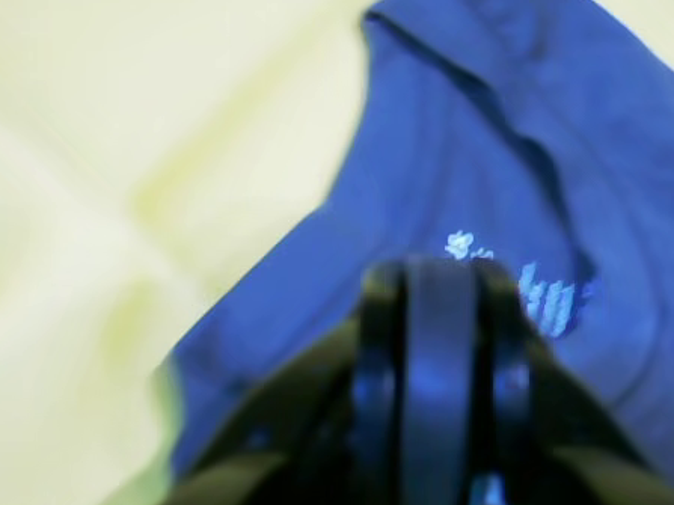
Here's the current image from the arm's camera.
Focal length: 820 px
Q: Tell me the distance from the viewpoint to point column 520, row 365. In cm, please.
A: about 9.5 cm
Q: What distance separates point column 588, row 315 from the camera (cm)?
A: about 24.3 cm
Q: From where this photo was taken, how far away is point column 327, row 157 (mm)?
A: about 236 mm
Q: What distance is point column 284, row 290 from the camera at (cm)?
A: about 21.8 cm
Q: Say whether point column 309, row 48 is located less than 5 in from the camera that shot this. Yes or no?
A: no
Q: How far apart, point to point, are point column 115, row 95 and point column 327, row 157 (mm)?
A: about 57 mm
